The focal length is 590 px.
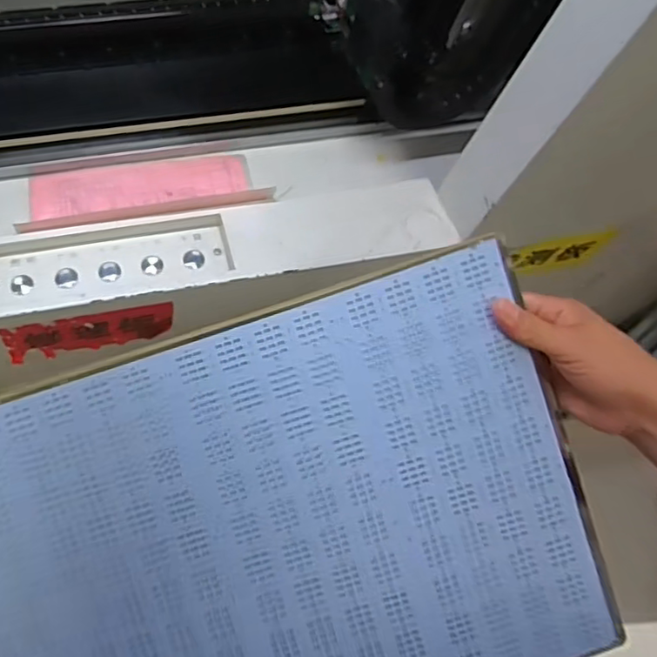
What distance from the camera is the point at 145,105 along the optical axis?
2.505 feet

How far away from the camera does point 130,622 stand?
0.43 meters

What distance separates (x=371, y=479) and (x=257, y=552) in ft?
0.30

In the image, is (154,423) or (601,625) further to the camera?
(601,625)

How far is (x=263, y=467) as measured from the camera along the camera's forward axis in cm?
42.7

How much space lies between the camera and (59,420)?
0.39 metres

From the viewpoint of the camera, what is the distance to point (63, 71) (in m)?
0.70

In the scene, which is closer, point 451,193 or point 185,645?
point 185,645

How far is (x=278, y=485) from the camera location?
1.418ft

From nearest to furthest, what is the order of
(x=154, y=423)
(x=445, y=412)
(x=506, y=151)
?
(x=154, y=423) → (x=445, y=412) → (x=506, y=151)

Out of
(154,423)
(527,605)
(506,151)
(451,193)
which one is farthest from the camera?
(451,193)

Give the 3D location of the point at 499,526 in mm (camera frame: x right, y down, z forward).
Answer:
(109, 129, 483)

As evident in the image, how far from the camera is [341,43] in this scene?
76.9 cm

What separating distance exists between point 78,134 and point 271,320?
53.5cm

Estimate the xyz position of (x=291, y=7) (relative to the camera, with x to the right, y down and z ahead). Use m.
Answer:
(-0.050, -0.437, 0.755)

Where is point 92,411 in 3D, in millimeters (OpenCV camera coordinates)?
(-161, 55, 392)

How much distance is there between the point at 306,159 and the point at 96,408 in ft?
1.82

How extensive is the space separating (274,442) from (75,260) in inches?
14.24

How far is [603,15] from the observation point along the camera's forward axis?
0.50 m

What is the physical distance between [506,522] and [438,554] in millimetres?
53

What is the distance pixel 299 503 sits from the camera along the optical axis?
1.439 feet

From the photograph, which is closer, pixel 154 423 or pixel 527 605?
pixel 154 423

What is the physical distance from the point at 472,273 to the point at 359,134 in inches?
19.84
